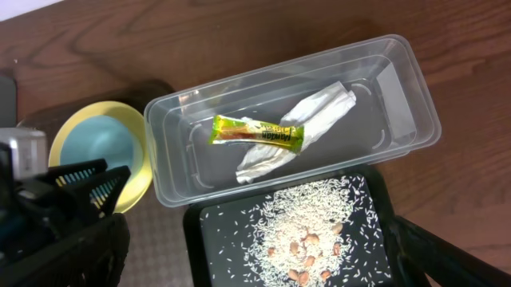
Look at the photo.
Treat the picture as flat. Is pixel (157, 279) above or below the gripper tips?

Below.

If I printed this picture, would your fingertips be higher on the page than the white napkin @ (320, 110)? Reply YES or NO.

NO.

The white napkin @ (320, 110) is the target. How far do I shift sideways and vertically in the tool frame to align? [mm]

Right by 93 millimetres, then down by 39 millimetres.

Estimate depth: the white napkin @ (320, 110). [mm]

364 millimetres.

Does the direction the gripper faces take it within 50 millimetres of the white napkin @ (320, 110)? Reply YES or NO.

NO.

